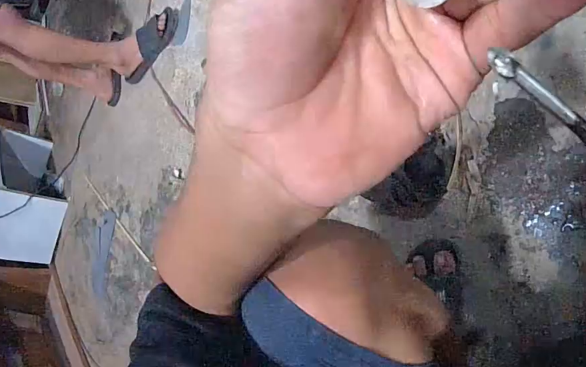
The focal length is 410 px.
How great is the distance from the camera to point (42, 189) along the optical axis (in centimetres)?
174.3

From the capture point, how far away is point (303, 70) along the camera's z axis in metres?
0.11

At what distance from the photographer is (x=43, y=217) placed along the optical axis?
146.6 centimetres

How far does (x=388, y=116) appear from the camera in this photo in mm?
118

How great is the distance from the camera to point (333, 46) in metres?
0.11

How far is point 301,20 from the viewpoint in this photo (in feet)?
0.33

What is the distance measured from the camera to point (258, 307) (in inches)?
10.39

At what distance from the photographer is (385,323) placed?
0.26 meters

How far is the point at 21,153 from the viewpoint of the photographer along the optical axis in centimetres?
186.1
